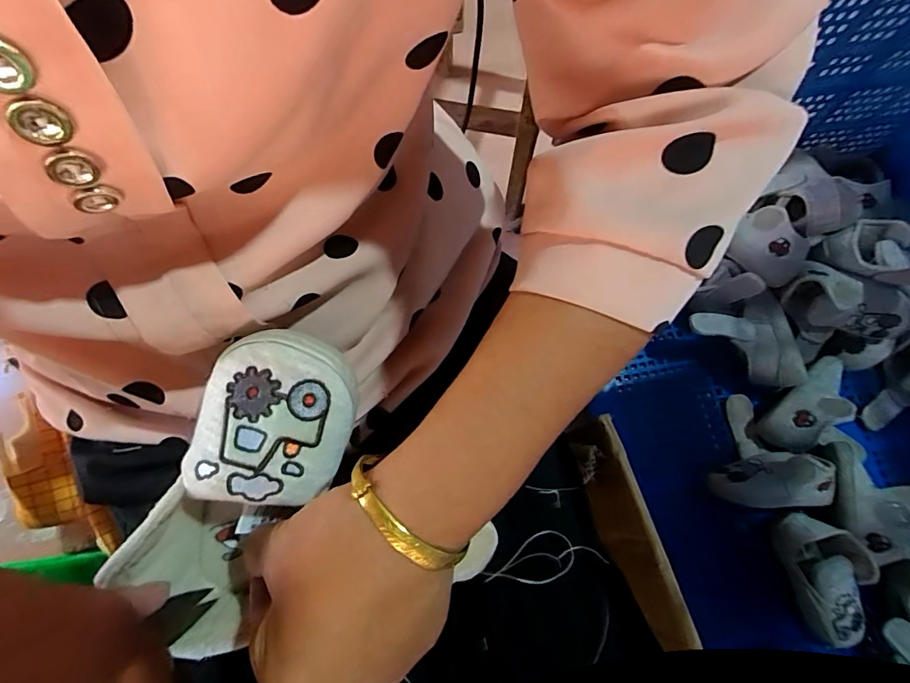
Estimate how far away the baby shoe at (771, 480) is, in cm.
57.2
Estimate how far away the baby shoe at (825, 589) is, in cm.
56.0
